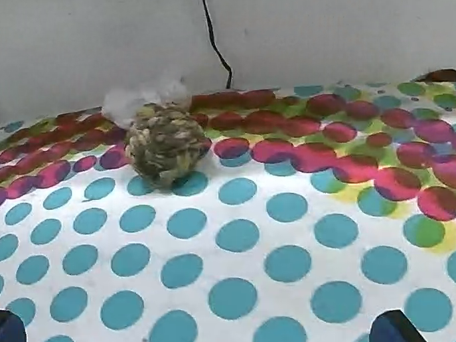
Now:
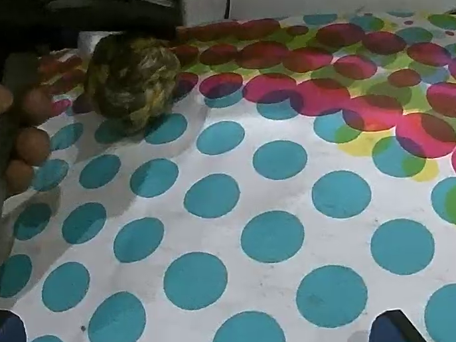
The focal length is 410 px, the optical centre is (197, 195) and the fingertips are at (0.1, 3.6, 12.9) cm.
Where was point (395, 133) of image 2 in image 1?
[373, 183]
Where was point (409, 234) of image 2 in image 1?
[388, 256]
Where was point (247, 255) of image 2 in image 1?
[270, 277]
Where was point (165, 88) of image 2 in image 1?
[192, 155]
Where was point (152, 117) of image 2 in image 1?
[179, 176]
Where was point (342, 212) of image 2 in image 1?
[337, 243]
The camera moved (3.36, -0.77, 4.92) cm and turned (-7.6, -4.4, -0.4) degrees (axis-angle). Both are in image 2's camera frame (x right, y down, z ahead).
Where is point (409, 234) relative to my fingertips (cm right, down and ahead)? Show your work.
In image 1: (388, 256)
Lens distortion: too large to triangulate
Depth ~ 13.8 cm
Right of the camera ~ 7.9 cm
Down from the camera ~ 1.5 cm
From the fingertips = (right, down, depth) - fingertips = (7.9, 1.5, 13.8) - (0.1, 3.6, 12.9) = (7.8, -2.1, 0.9) cm
If I closed now, would that point be between the fingertips? no
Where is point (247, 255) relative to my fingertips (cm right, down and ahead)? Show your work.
In image 1: (270, 277)
Lens distortion: small
With the camera's turn undone = (270, 277) rotated by (7.6, 4.4, 0.4) degrees = (301, 223)
Parallax in x = 301 - 247 = 54 px
Pixels from centre = 301 - 197 = 104 px
Depth = (focal length * move right - pixels from centre * move ahead) / parallax = (410 * 3.36 - 104 * 4.92) / 54 = (1377.6 - 511.68) / 54 = 865.92 / 54 = 16.0 cm
Right of the camera = (x - centre x) * depth / focal length = (247 - 197) * 16.0 / 410 = 2.0 cm
Down from the camera = (y - centre y) * depth / focal length = (255 - 195) * 16.0 / 410 = 2.3 cm
From the fingertips = (right, down, depth) - fingertips = (2.0, 2.3, 16.0) - (0.1, 3.6, 12.9) = (1.9, -1.3, 3.1) cm
If I closed now, would that point be between the fingertips? no
